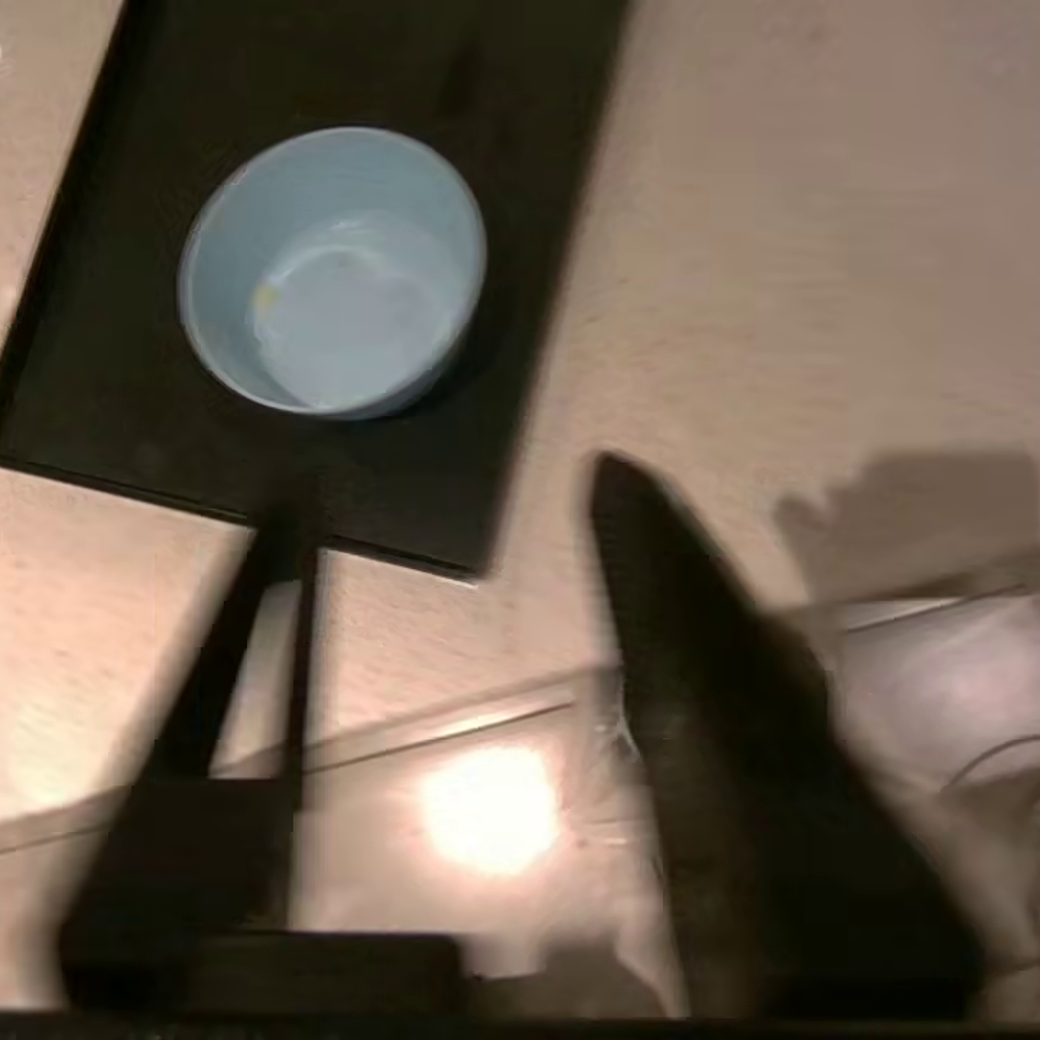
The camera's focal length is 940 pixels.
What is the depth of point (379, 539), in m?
0.395
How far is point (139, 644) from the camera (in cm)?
41.2
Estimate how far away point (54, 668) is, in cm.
42.0
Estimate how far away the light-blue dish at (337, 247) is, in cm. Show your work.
True size ≈ 12.2 cm
Opposite edges: (296, 412), (367, 129)
Apparent size = √((367 - 296)² + (412 - 129)²) = 292 px
Distance = focal length × true size / apparent size = 940 × 12.2 / 292 = 39.3 cm
